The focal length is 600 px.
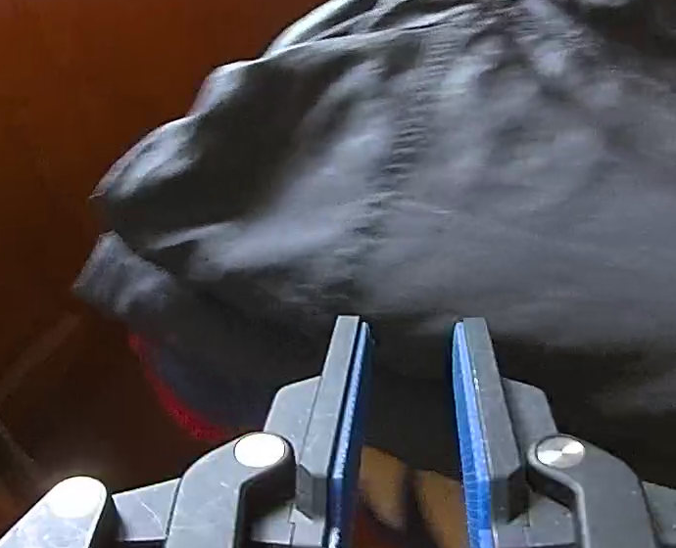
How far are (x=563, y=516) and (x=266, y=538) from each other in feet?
0.124

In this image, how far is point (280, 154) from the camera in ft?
0.627

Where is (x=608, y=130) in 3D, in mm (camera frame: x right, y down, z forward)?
(91, -47, 186)

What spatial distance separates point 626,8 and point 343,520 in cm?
28.8

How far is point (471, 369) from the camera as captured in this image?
100 mm

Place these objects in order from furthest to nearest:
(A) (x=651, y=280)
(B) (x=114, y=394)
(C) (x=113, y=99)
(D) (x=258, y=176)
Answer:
1. (B) (x=114, y=394)
2. (C) (x=113, y=99)
3. (D) (x=258, y=176)
4. (A) (x=651, y=280)

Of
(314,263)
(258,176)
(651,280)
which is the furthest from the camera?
(258,176)

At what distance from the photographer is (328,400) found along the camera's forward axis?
0.096m

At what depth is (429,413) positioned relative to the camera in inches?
6.78

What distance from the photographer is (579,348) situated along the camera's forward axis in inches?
5.42

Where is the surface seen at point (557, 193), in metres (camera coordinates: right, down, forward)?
(0.062, -0.022, 0.162)

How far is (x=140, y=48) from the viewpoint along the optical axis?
0.709 m

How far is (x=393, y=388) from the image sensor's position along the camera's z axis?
0.570ft

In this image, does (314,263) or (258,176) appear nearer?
(314,263)

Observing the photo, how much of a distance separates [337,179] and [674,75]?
192 millimetres

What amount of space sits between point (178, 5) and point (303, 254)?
2.219ft

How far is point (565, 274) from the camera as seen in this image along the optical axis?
147 mm

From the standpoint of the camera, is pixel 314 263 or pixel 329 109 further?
pixel 329 109

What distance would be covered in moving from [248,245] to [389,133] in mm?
55

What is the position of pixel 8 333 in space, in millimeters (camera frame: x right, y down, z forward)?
(-445, 92, 730)

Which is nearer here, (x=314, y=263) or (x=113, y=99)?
(x=314, y=263)

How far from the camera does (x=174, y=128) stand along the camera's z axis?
195 millimetres

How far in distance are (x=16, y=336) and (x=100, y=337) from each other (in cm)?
15.1
